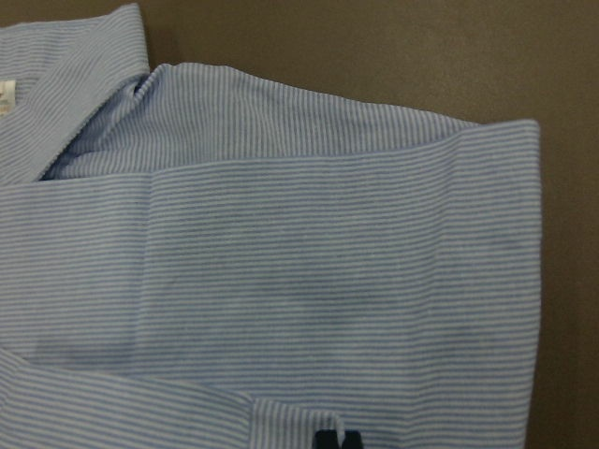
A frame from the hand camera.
Q1. How far is pixel (65, 390) from pixel (49, 114)?
[A] 22.7 cm
[B] 14.0 cm
[C] 36.9 cm
A1. B

Q2. How far is pixel (471, 314) from pixel (2, 282)?
[A] 43.1 cm
[B] 10.8 cm
[C] 21.6 cm
[D] 5.4 cm
A2. C

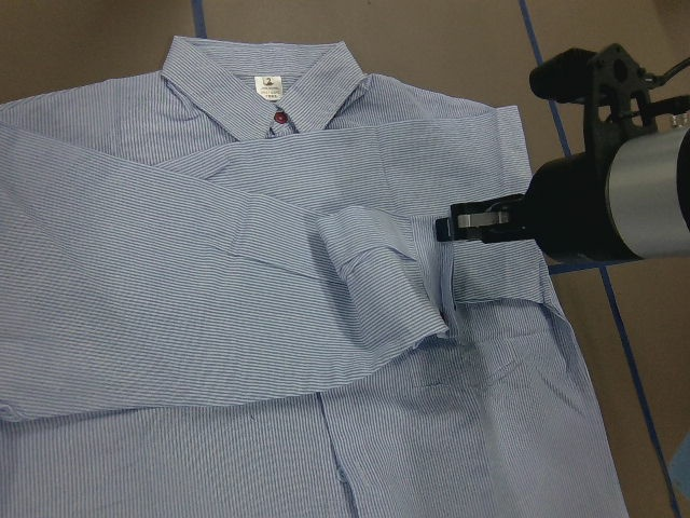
Q3. How far is pixel (28, 185) from pixel (497, 502)?
[A] 7.0 cm
[B] 13.2 cm
[C] 24.9 cm
[D] 47.1 cm
A3. D

Q4. How far is pixel (491, 369) from pixel (578, 166)?
[A] 42.7 cm
[B] 76.9 cm
[C] 13.2 cm
[D] 23.7 cm
A4. D

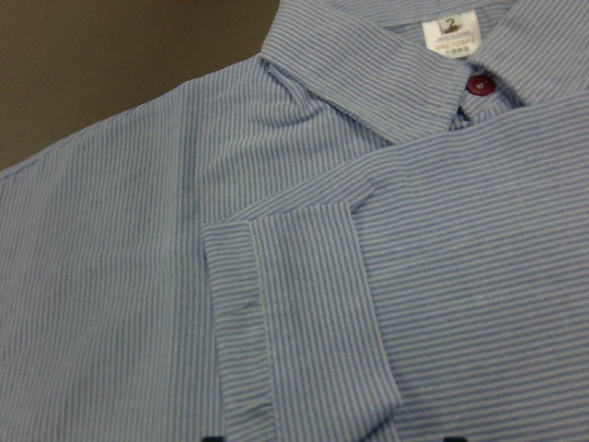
Q5. How far is pixel (63, 172) from pixel (182, 280)?
[A] 26.6 cm
[B] 43.8 cm
[C] 9.9 cm
[D] 16.2 cm
A5. C

Q6. How far is pixel (225, 327) from pixel (179, 392)?
[A] 3.1 cm
[B] 9.6 cm
[C] 5.4 cm
[D] 17.1 cm
A6. A

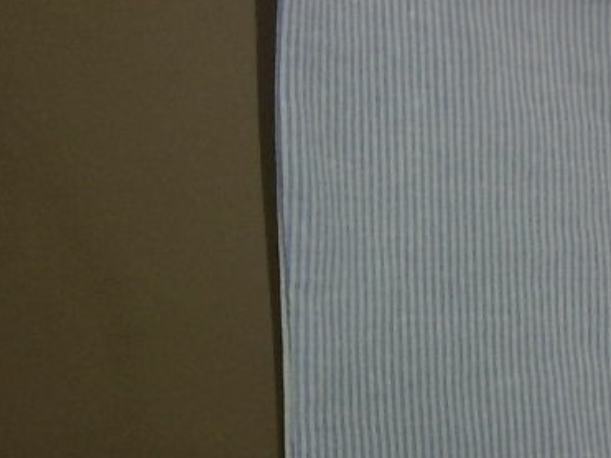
Q7. How far is pixel (167, 348) from pixel (211, 224)?
[A] 4.9 cm
[B] 3.5 cm
A7. B

Q8. How far is pixel (231, 186) from pixel (94, 327)?
[A] 15.6 cm
[B] 5.1 cm
[C] 8.9 cm
A8. B

